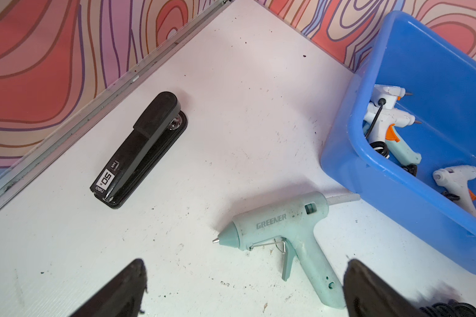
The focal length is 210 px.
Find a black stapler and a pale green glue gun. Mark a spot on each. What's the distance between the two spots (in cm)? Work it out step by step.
Black stapler: pixel (162, 122), depth ≈ 25.8 cm
Pale green glue gun: pixel (287, 219), depth ≈ 27.4 cm
Gap in the image plane ≈ 19.9 cm
Depth gap = 27.4 - 25.8 = 1.6 cm
Distance = √(gap in the image plane² + depth gap²) = √(19.9² + 1.6²) = 20.0 cm
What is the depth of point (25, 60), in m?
0.24
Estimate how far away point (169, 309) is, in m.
0.24
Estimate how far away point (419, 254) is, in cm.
35.0
